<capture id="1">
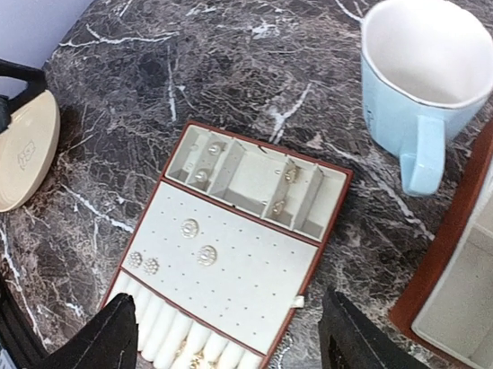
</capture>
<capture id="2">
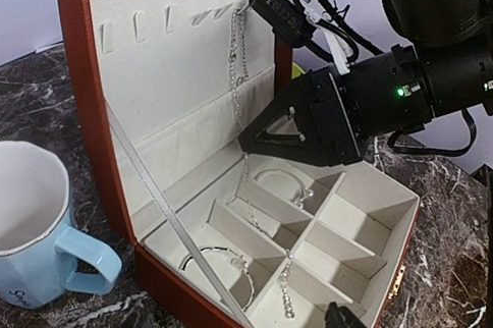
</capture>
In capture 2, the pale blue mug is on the left.
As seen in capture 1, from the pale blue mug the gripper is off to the left.
